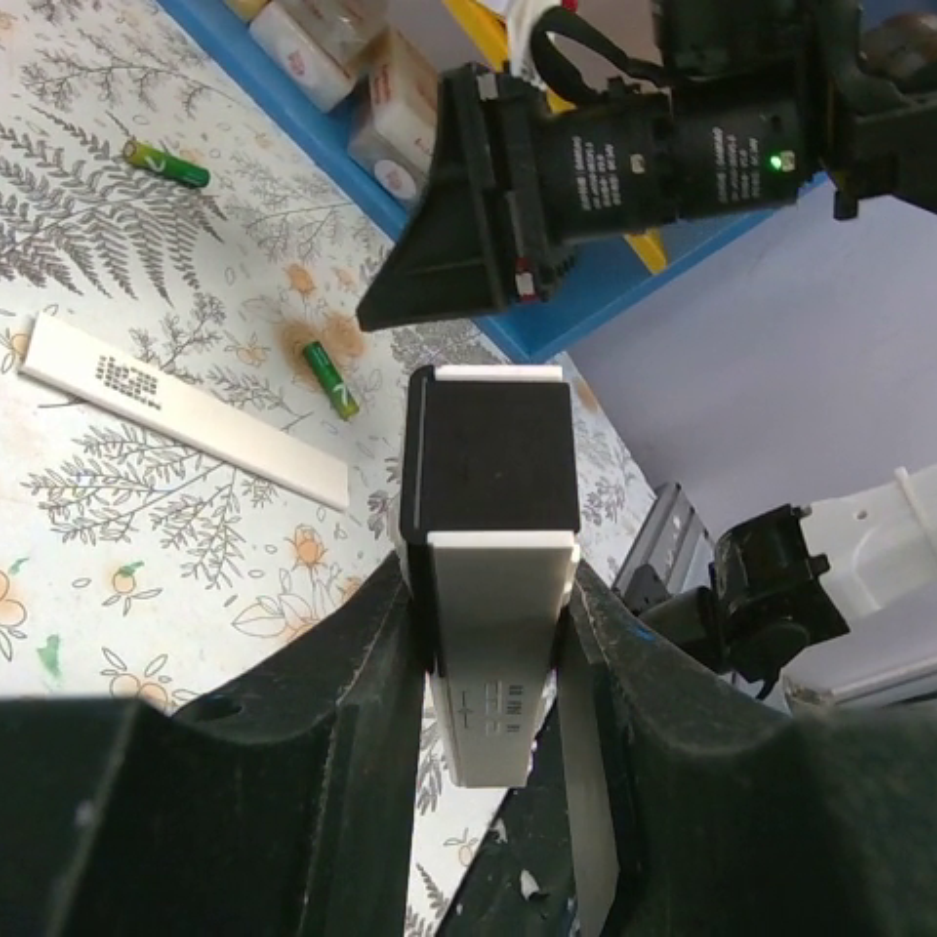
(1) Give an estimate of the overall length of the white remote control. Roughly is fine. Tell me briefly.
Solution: Approximately 149 mm.
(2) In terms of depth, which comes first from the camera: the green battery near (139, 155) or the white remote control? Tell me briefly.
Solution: The closer one is the white remote control.
